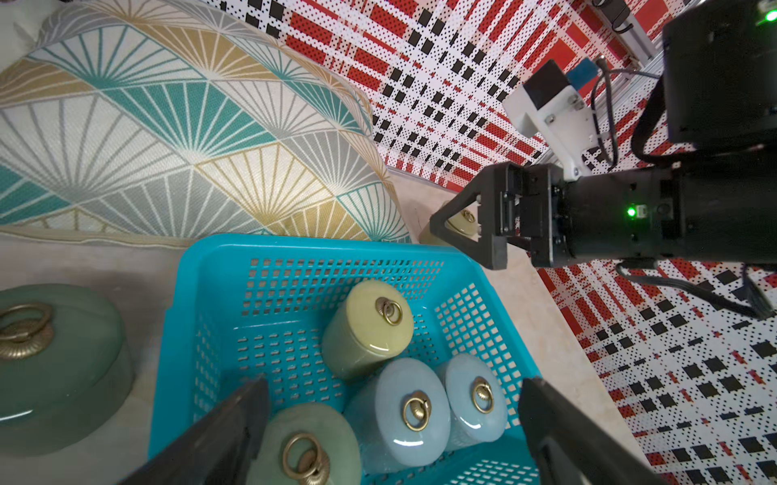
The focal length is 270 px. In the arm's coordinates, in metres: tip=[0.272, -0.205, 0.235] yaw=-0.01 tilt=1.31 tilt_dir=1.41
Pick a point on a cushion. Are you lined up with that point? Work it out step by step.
Cushion: pixel (176, 132)
Spot straight below the gripper: (292, 461)
Gap right in the image ≈ -0.155 m
Gap up in the image ≈ 0.180 m
Image right, in the arm's axes = (cos(yaw), sin(yaw)) = (cos(-0.01), sin(-0.01)) = (1.000, -0.010)
Image up, in the arm's axes = (-sin(yaw), cos(yaw)) = (0.010, 1.000)
Move = gap right × image right + gap up × image up = -0.155 × (1.000, -0.010) + 0.180 × (0.010, 1.000) = (-0.153, 0.182) m
New position = tip + move = (0.272, -0.205) + (-0.153, 0.182) = (0.119, -0.023) m
Length of the move = √((-0.153)² + 0.182²) = 0.238 m
Lined up (within 0.02 m)? 0.238 ≥ 0.02, so no
